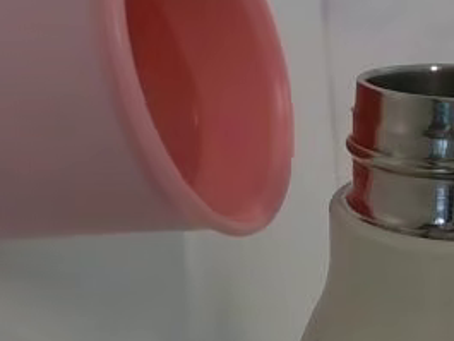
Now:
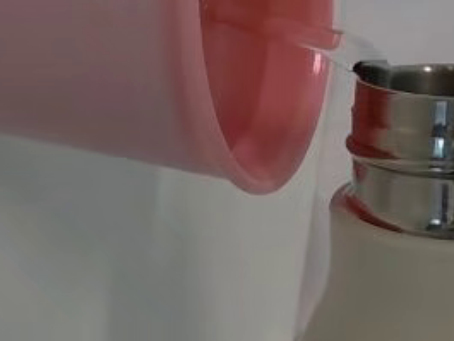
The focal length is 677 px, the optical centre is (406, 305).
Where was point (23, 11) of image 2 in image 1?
[3, 127]
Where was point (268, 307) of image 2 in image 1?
hidden
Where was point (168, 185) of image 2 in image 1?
[193, 247]
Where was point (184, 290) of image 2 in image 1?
[231, 339]
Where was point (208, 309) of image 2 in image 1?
out of view
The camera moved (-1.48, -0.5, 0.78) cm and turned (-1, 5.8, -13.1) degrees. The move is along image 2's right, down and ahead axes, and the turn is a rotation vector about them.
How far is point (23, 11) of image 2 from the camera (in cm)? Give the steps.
In image 1: (3, 127)
Lens distortion: too large to triangulate
Estimated depth ≈ 10.2 cm
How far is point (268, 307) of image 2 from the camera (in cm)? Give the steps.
In image 1: hidden, so can't triangulate
Estimated depth ≈ 37.5 cm
